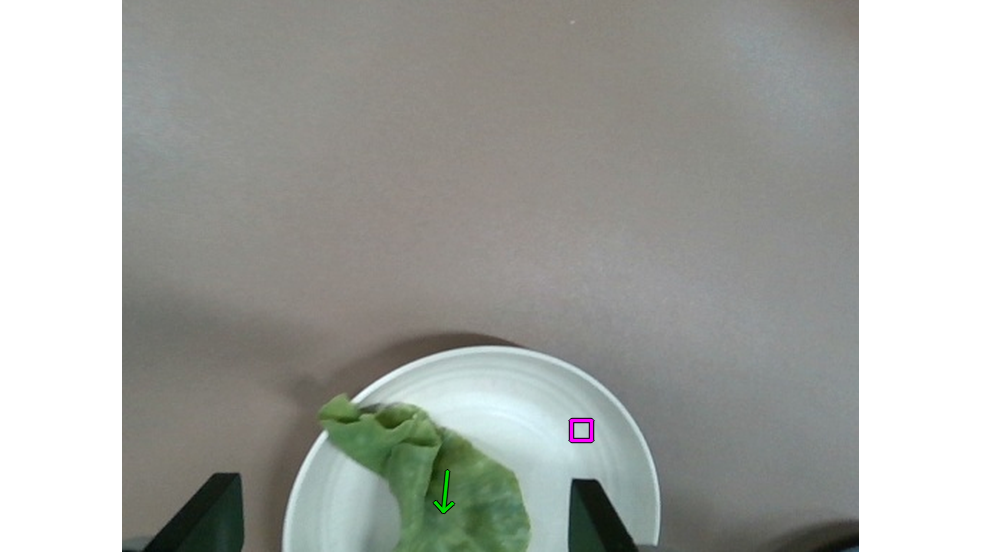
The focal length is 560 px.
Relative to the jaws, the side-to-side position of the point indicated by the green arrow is 0.011m right.
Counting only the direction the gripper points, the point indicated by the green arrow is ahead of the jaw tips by 0.121m.
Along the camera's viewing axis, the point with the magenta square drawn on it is 0.300m out.
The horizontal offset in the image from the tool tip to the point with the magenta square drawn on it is 0.086m right.
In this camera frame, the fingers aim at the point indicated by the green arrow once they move down.
